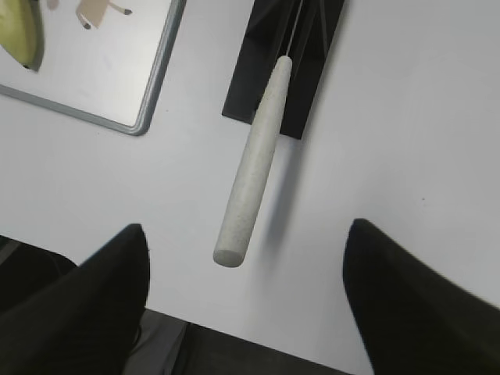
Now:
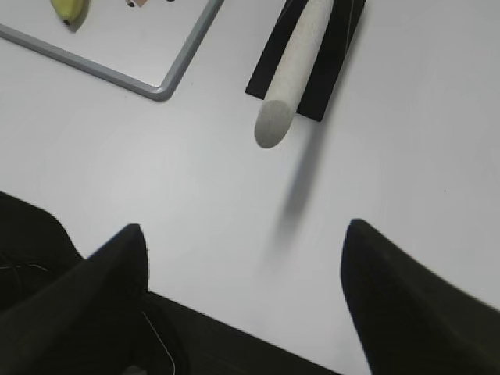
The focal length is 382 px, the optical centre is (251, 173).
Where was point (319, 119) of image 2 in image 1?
[300, 137]
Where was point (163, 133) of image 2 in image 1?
[147, 171]
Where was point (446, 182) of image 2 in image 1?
[426, 190]
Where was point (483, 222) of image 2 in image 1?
[459, 226]
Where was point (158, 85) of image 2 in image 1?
[133, 124]
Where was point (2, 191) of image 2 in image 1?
[18, 242]
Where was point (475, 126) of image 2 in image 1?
[466, 124]
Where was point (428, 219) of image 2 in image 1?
[405, 228]
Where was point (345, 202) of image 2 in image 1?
[325, 220]
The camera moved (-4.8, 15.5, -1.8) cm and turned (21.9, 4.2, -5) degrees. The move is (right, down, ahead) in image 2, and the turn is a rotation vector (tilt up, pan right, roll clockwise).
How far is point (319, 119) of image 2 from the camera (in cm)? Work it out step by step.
In image 1: (300, 137)
Lens distortion: small
Corrected for the turn = (300, 137) rotated by (-21.9, -4.2, 5) degrees = (269, 289)
Disparity in y = 289 - 119 = 170 px
Pixels from centre = 289 - 173 = 116 px
Depth = (focal length · move down - pixels from centre · move ahead) / disparity = (382 · 15.5 - 116 · (-1.8)) / 170 = (5921 - (-208.8)) / 170 = 6129.8 / 170 = 36.1 cm
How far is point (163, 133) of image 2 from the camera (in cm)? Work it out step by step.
In image 1: (147, 171)
Lens distortion: small
Corrected for the turn = (147, 171) rotated by (-21.9, -4.2, 5) degrees = (101, 314)
Disparity in y = 314 - 133 = 181 px
Pixels from centre = 314 - 173 = 141 px
Depth = (focal length · move down - pixels from centre · move ahead) / disparity = (382 · 15.5 - 141 · (-1.8)) / 181 = (5921 - (-253.8)) / 181 = 6174.8 / 181 = 34.1 cm
